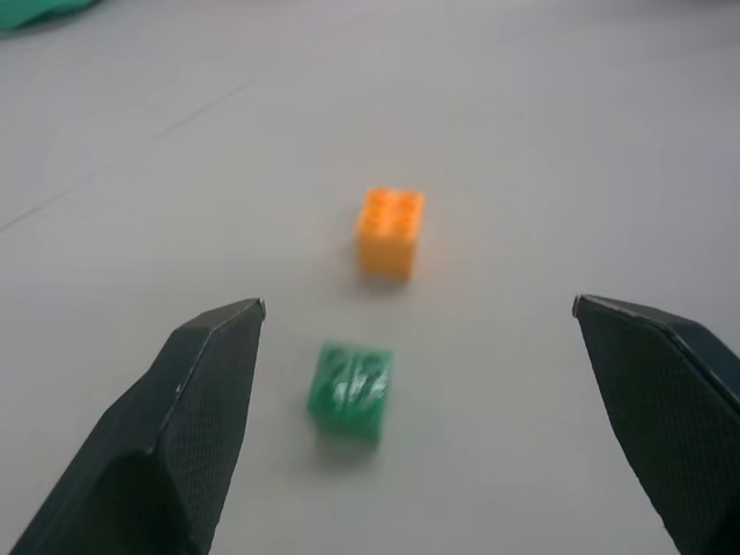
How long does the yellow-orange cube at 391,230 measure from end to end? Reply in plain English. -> The estimate for the length of the yellow-orange cube at 391,230 is 4.8 centimetres.
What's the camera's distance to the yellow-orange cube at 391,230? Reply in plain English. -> The range from the camera to the yellow-orange cube at 391,230 is 22.8 centimetres.
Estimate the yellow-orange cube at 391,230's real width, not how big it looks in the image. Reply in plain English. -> The breadth of the yellow-orange cube at 391,230 is about 3.2 centimetres.
